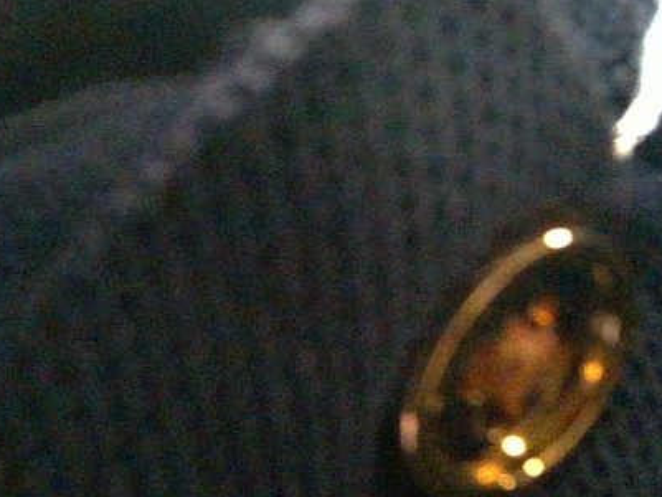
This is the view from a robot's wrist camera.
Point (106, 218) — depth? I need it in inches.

Roughly 2.0 in.

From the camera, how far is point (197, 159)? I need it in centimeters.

Roughly 5.0 cm.

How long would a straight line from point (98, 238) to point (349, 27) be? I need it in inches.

Roughly 1.0 in.

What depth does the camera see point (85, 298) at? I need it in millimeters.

Roughly 49 mm.

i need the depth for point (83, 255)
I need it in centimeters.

Roughly 4.9 cm.

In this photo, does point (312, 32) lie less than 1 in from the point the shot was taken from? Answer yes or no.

No.

